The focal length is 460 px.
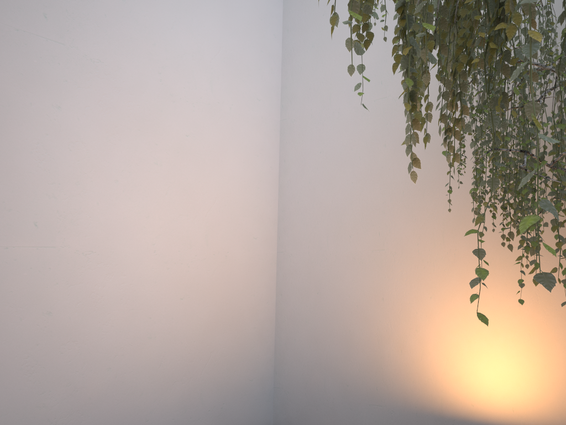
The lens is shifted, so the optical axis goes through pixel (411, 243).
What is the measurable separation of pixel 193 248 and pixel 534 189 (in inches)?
72.1

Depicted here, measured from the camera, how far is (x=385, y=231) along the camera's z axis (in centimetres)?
264

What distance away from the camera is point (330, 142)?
2.87 m

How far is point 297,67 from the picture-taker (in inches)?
120

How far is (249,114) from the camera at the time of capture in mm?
2881

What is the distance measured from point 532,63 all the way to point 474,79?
187mm

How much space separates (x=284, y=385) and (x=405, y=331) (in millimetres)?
981

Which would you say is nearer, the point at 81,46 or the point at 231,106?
the point at 81,46

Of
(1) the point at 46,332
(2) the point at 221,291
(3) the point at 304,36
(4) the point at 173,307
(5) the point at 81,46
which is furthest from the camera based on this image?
(3) the point at 304,36

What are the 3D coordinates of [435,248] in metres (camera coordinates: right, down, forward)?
(0.12, 0.02, 2.48)

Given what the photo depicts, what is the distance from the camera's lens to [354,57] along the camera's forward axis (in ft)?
9.21

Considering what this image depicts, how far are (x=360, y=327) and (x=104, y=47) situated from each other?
1.89 meters

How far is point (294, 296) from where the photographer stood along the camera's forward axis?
2971 mm

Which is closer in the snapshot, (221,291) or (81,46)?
(81,46)

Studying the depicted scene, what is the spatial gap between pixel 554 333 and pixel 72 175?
89.7 inches

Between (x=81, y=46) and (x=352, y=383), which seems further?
(x=352, y=383)

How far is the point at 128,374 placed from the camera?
2.23 m

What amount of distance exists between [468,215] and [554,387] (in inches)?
36.5

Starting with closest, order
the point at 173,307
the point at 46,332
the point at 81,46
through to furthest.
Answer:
1. the point at 46,332
2. the point at 81,46
3. the point at 173,307

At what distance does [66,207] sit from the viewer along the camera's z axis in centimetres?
202

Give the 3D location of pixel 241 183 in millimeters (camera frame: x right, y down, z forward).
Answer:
(-1052, -367, 2823)

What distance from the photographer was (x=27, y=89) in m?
1.90

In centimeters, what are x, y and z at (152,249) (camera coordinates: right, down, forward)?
(-132, 3, 234)
